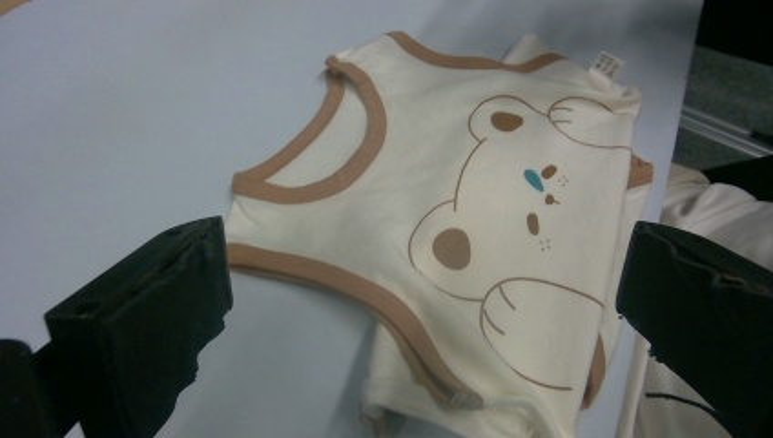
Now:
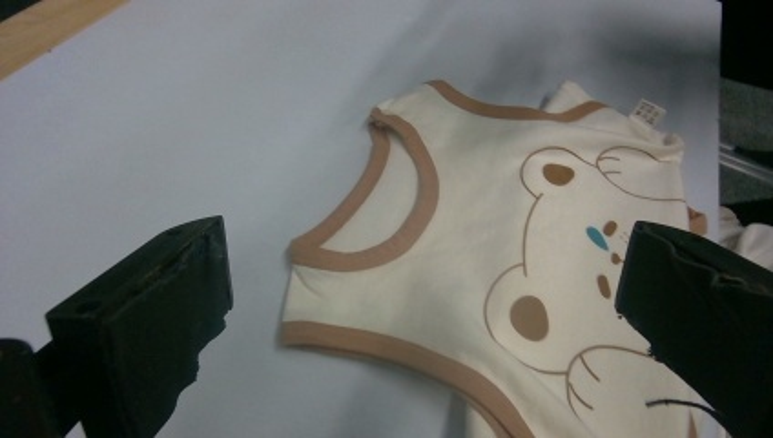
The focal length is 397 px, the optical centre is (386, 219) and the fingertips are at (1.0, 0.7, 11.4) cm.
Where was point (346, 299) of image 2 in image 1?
[282, 227]
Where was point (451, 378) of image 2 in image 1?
[365, 297]
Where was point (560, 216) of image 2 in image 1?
[500, 159]
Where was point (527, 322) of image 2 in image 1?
[449, 252]
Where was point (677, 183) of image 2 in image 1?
[626, 132]
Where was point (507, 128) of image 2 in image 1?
[462, 78]
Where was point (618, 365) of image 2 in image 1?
[536, 296]
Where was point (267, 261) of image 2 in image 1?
[211, 192]
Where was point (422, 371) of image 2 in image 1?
[343, 292]
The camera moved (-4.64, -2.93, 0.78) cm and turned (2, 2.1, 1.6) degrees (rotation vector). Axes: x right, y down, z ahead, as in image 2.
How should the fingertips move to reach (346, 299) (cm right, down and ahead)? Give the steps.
In image 1: (282, 227)
Lens distortion: small
Without the rotation = (282, 227) rotated by (-2, -2.1, -1.6) degrees = (267, 244)
Shift in x = 267 - 346 = -79 px
Pixels from centre = 267 - 386 = -119 px
Depth = (focal length * move right - pixels from centre * move ahead) / shift = (397 * (-4.64) - (-119) * 0.78) / (-79) = (-1842.08 - (-92.82)) / (-79) = -1749.26 / (-79) = 22.1 cm
Right of the camera = (x - centre x) * depth / focal length = (346 - 386) * 22.1 / 397 = -2.2 cm
Down from the camera = (y - centre y) * depth / focal length = (299 - 219) * 22.1 / 397 = 4.5 cm
From the fingertips = (right, down, depth) - fingertips = (-2.2, 4.5, 22.1) - (1.0, 0.7, 11.4) = (-3.2, 3.8, 10.7) cm
If I closed now, would that point be between the fingertips? no
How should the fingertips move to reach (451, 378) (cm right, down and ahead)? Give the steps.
In image 1: (365, 297)
Lens distortion: small
Without the rotation = (365, 297) rotated by (-2, -2.1, -1.6) degrees = (353, 312)
Shift in x = 353 - 451 = -98 px
Pixels from centre = 353 - 386 = -33 px
Depth = (focal length * move right - pixels from centre * move ahead) / shift = (397 * (-4.64) - (-33) * 0.78) / (-98) = (-1842.08 - (-25.74)) / (-98) = -1816.34 / (-98) = 18.5 cm
Right of the camera = (x - centre x) * depth / focal length = (451 - 386) * 18.5 / 397 = 3.0 cm
Down from the camera = (y - centre y) * depth / focal length = (378 - 219) * 18.5 / 397 = 7.4 cm
From the fingertips = (right, down, depth) - fingertips = (3.0, 7.4, 18.5) - (1.0, 0.7, 11.4) = (2.0, 6.7, 7.1) cm
If I closed now, would that point be between the fingertips? no
